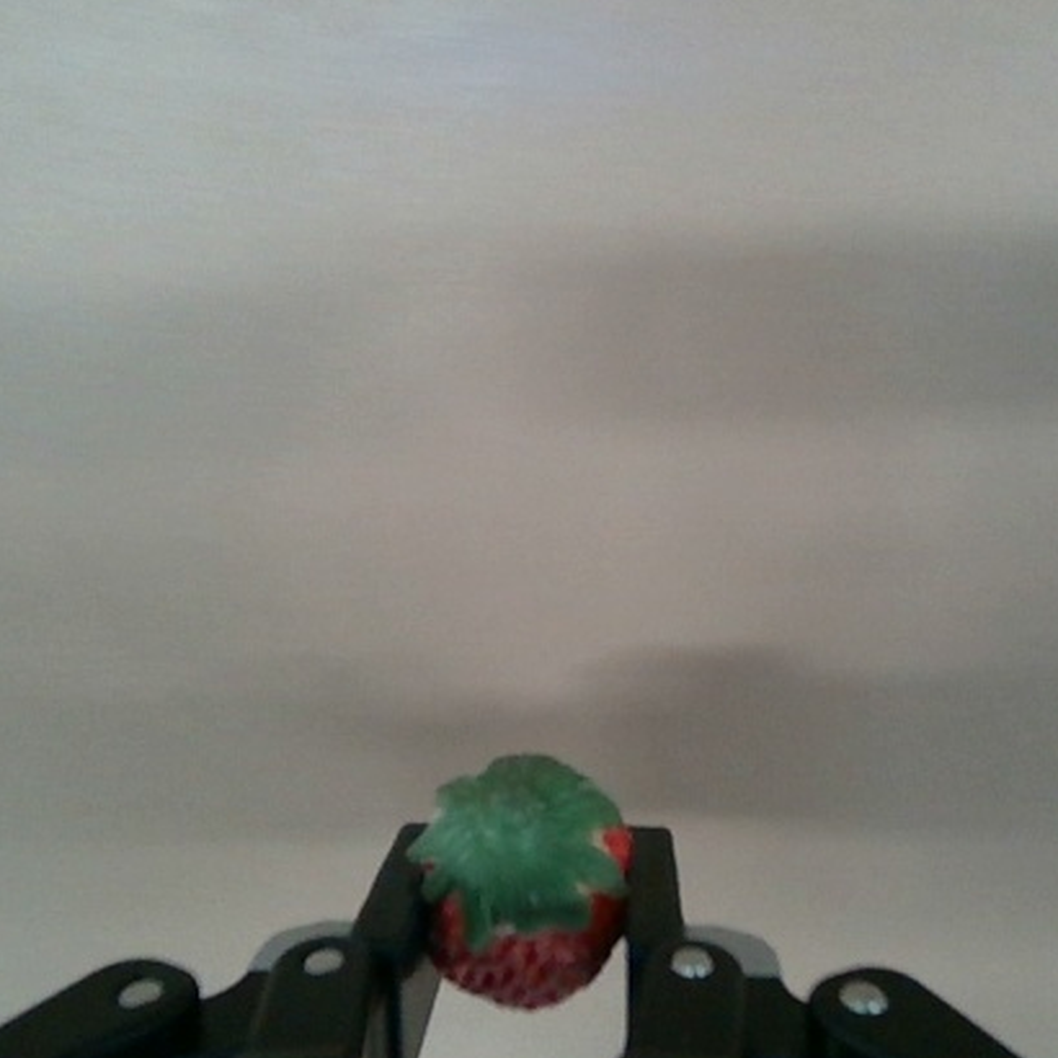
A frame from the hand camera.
width of the strawberry in scene	27 millimetres.
range to the strawberry	132 millimetres.
